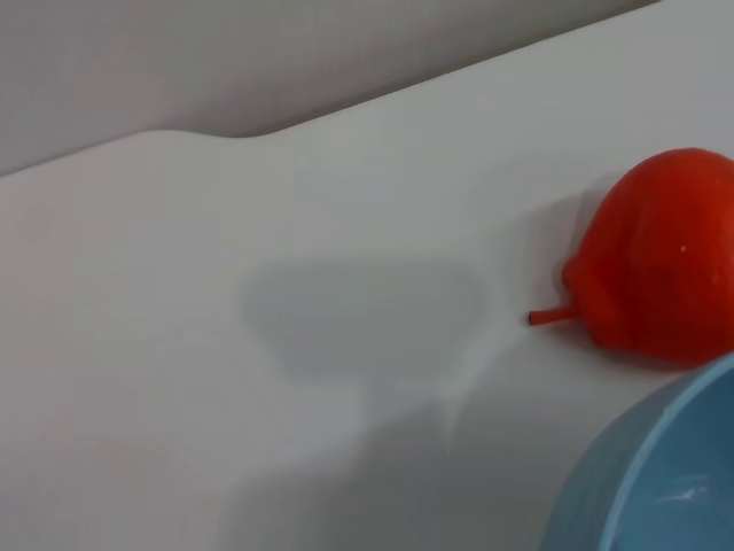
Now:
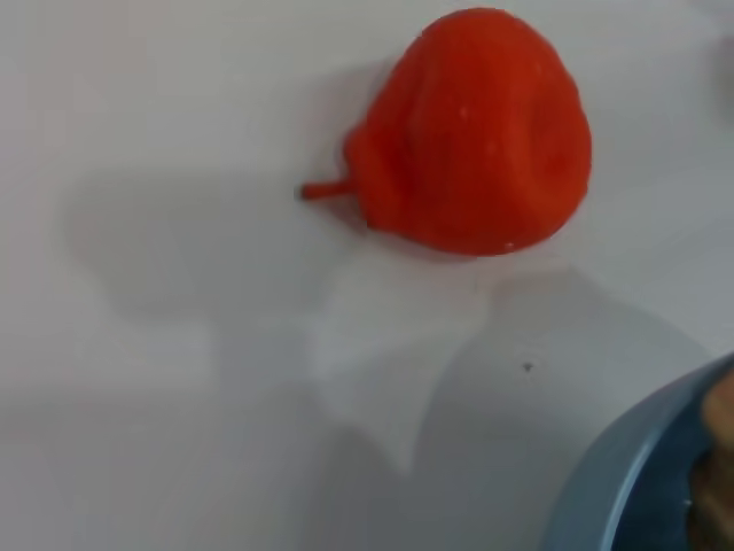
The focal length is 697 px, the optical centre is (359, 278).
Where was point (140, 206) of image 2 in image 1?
[394, 345]
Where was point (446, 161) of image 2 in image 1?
[670, 289]
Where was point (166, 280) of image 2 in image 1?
[423, 408]
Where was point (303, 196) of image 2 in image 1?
[529, 323]
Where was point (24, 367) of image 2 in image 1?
[322, 491]
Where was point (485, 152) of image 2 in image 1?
[710, 280]
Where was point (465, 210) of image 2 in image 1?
[695, 333]
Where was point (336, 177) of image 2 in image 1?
[559, 304]
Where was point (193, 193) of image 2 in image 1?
[434, 329]
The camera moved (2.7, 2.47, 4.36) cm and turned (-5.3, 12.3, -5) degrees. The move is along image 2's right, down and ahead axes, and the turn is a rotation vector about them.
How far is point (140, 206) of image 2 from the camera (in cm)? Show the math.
In image 1: (394, 345)
Lens distortion: small
Corrected for the turn = (394, 345) rotated by (5.3, -12.3, 5) degrees = (240, 277)
Parallax in x = 240 − 140 = 100 px
Pixels from centre = 240 − 359 = -119 px
Depth = (focal length × move right − pixels from centre × move ahead) / parallax = (697 × 2.7 − (-119) × 4.36) / 100 = (1881.9 − (-518.84)) / 100 = 2400.74 / 100 = 24.0 cm
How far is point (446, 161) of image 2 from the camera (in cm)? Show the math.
In image 1: (670, 289)
Lens distortion: small
Corrected for the turn = (670, 289) rotated by (5.3, -12.3, 5) degrees = (505, 245)
Parallax in y = 245 − 161 = 84 px
Pixels from centre = 245 − 278 = -33 px
Depth = (focal length × move down − pixels from centre × move ahead) / parallax = (697 × 2.47 − (-33) × 4.36) / 84 = (1721.59 − (-143.88)) / 84 = 1865.47 / 84 = 22.2 cm
